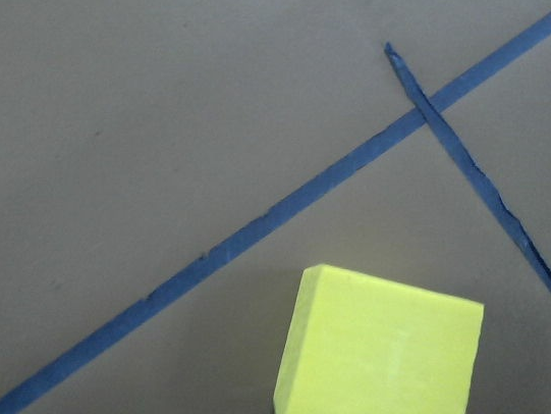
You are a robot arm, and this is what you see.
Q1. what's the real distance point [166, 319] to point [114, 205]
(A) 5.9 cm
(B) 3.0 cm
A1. A

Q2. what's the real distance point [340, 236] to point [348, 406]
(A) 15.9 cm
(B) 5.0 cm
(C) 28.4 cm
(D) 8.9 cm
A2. D

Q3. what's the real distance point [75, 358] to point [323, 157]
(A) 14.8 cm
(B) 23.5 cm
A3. A

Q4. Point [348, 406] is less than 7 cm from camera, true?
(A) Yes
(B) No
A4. B

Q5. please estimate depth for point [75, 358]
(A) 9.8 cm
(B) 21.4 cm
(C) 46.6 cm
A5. B

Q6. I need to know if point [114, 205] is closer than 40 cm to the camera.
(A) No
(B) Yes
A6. B

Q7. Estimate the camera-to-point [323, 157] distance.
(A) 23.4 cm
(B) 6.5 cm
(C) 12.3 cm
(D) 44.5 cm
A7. A

